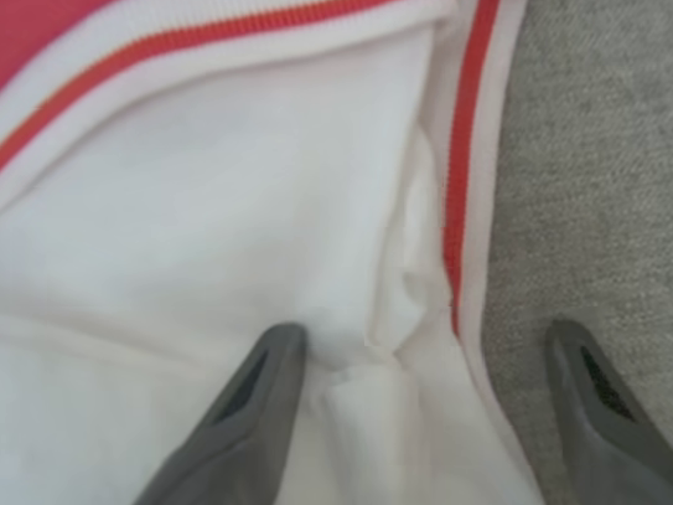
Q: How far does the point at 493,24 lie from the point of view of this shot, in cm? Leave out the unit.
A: 10.1
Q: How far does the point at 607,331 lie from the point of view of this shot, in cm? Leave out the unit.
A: 9.2
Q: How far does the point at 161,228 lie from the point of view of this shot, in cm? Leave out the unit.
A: 10.8
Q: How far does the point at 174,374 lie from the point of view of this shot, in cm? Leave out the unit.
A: 10.6
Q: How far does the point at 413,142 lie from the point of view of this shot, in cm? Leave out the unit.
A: 9.8
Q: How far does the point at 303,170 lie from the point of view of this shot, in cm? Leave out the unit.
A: 10.3
